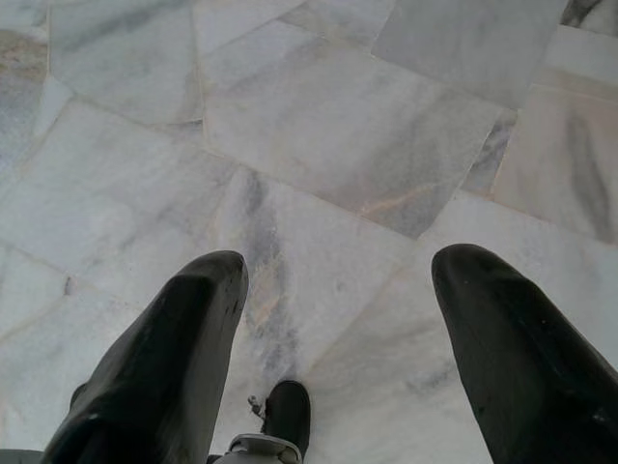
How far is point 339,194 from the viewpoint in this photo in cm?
72.0

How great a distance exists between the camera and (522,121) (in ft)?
2.471

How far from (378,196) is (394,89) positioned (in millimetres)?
228

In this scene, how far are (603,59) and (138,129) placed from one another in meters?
0.964

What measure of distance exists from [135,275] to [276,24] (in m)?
0.578

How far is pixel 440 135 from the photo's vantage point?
2.440 feet

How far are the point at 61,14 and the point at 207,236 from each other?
2.001ft

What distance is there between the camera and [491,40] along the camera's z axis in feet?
2.620

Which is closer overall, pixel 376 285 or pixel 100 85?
pixel 376 285

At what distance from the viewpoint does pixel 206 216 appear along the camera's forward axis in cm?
71.8

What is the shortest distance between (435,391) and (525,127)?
0.523 meters

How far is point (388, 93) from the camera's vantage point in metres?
0.767

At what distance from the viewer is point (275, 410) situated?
611 millimetres

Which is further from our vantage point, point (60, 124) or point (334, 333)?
point (60, 124)

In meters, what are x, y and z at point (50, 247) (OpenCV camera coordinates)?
(-0.475, 0.033, 0.711)

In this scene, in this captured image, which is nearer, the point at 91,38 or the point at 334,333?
the point at 334,333

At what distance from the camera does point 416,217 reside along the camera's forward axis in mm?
705

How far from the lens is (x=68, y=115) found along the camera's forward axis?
779 mm

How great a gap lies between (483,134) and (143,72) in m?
0.695

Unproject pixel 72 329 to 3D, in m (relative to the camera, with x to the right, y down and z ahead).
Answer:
(-0.412, 0.172, 0.674)

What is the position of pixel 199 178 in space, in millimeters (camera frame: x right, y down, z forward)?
(-208, -98, 736)
